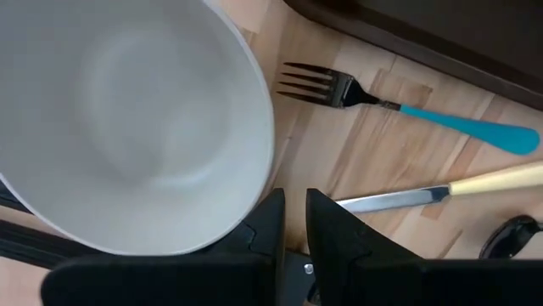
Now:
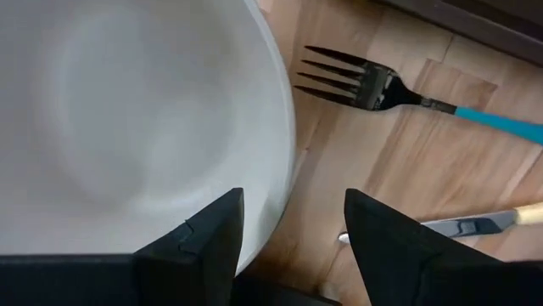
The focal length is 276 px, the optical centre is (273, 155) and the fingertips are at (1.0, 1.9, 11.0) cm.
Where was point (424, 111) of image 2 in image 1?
[378, 109]
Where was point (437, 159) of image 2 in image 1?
[390, 145]
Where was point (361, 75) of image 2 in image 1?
[329, 81]
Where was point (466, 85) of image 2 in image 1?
[409, 88]
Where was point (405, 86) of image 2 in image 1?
[363, 89]
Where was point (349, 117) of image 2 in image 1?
[321, 113]
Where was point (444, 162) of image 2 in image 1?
[395, 147]
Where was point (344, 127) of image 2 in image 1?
[317, 121]
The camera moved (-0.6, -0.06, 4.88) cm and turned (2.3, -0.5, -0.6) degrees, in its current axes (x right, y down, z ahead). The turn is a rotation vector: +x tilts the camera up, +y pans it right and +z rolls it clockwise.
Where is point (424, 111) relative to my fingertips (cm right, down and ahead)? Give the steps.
Same point in image 1: (378, 109)
Lens distortion: small
With the camera's turn undone = (378, 109) rotated by (-2.3, 0.5, 0.6) degrees = (381, 121)
Disparity in x = 381 - 424 = -43 px
Pixels from centre = 381 - 273 = 108 px
Depth = (focal length · move right - pixels from centre · move ahead) / disparity = (276 · (-0.6) - 108 · 4.88) / (-43) = (-165.6 - 527.04) / (-43) = -692.64 / (-43) = 16.1 cm
Right of the camera = (x - centre x) · depth / focal length = (424 - 273) · 16.1 / 276 = 8.8 cm
Down from the camera = (y - centre y) · depth / focal length = (111 - 155) · 16.1 / 276 = -2.6 cm
From the fingertips = (right, down, depth) - fingertips = (8.8, -2.6, 16.1) - (1.0, 1.9, 11.0) = (7.8, -4.5, 5.1) cm
Between the fingers? no
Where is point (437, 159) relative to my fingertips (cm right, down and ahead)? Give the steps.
Same point in image 1: (390, 145)
Lens distortion: small
With the camera's turn undone = (390, 145) rotated by (-2.3, 0.5, 0.6) degrees = (393, 157)
Disparity in x = 393 - 437 = -44 px
Pixels from centre = 393 - 273 = 120 px
Depth = (focal length · move right - pixels from centre · move ahead) / disparity = (276 · (-0.6) - 120 · 4.88) / (-44) = (-165.6 - 585.6) / (-44) = -751.2 / (-44) = 17.1 cm
Right of the camera = (x - centre x) · depth / focal length = (437 - 273) · 17.1 / 276 = 10.2 cm
Down from the camera = (y - centre y) · depth / focal length = (159 - 155) · 17.1 / 276 = 0.2 cm
From the fingertips = (right, down, depth) - fingertips = (10.2, 0.2, 17.1) - (1.0, 1.9, 11.0) = (9.2, -1.7, 6.1) cm
Between the fingers? no
